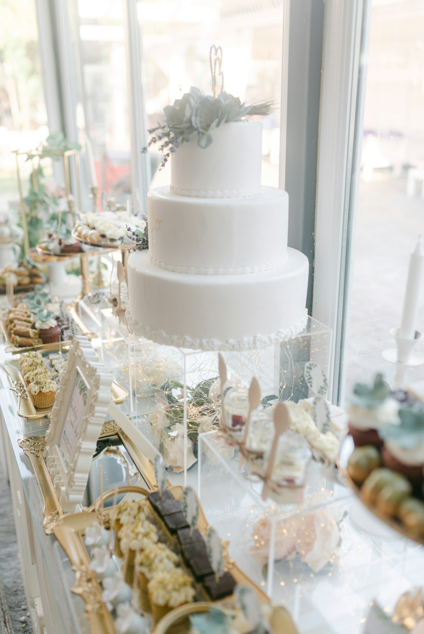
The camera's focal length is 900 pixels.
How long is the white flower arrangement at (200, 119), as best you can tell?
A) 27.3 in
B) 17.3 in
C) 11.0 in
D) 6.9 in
D
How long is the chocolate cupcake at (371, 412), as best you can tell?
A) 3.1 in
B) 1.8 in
A
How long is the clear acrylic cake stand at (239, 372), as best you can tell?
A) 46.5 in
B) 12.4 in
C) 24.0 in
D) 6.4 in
B
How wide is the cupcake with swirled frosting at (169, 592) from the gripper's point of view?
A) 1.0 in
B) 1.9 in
B
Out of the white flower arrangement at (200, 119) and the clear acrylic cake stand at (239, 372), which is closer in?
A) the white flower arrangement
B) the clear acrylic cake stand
A
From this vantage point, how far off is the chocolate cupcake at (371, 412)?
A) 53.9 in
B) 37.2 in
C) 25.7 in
B
